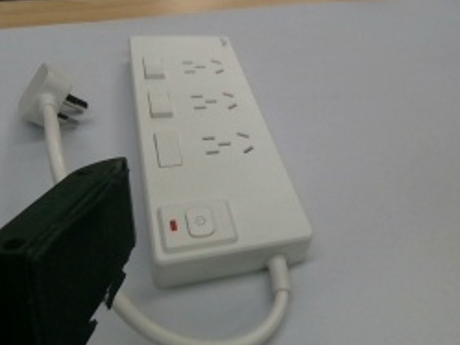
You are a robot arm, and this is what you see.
Q: Where along the depth axis is the white plug at (48, 89), counting from the camera? In cm, please. Roughly is fine.
A: 25
Q: Width of the power strip please. In cm, please. Roughly is fine.
A: 8
Q: What's the as-the-crow-flies distance from the power strip at (226, 214) to the white plug at (48, 89)? In cm, please. Roughly is fine.
A: 14
